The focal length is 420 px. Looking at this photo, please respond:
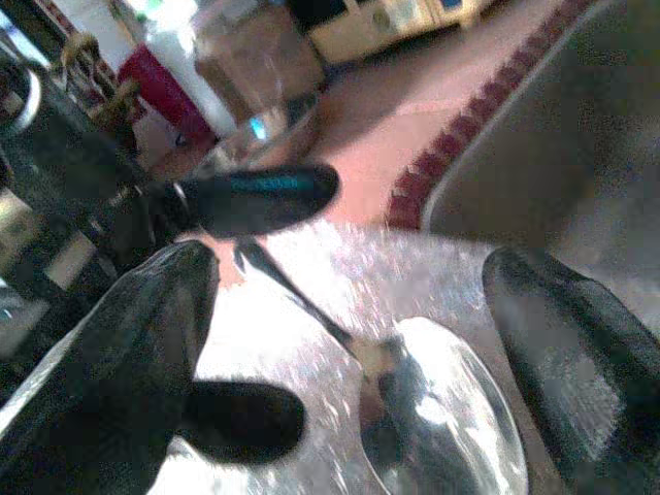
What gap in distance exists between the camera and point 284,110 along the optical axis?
43.3 cm

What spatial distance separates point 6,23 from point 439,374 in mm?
871

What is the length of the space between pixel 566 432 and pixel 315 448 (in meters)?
0.08

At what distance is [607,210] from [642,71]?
0.367ft

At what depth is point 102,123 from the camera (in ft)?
1.81

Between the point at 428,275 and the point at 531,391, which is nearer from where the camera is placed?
the point at 531,391

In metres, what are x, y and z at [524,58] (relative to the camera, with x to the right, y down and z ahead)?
(0.138, -0.130, 0.287)

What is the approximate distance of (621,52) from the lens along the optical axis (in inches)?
12.37

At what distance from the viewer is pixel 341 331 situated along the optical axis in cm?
14.5

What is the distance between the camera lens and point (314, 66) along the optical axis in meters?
0.48

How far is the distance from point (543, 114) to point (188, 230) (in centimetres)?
25.8

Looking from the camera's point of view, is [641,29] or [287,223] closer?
[287,223]

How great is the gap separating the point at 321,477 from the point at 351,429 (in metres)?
0.01

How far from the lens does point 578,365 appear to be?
0.208 ft

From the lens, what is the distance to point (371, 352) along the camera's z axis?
0.425 feet

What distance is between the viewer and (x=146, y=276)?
0.07m

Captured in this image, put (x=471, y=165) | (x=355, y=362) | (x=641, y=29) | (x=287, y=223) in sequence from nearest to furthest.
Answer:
1. (x=355, y=362)
2. (x=287, y=223)
3. (x=471, y=165)
4. (x=641, y=29)

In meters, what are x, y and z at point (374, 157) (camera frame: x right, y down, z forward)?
(0.033, -0.061, 0.295)

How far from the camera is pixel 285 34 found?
1.498ft

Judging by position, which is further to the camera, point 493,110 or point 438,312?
point 493,110

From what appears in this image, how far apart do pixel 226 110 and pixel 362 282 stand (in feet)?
1.59

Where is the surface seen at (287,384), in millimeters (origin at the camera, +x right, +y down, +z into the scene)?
(-15, 51, 147)

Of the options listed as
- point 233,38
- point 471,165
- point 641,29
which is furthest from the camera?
point 233,38
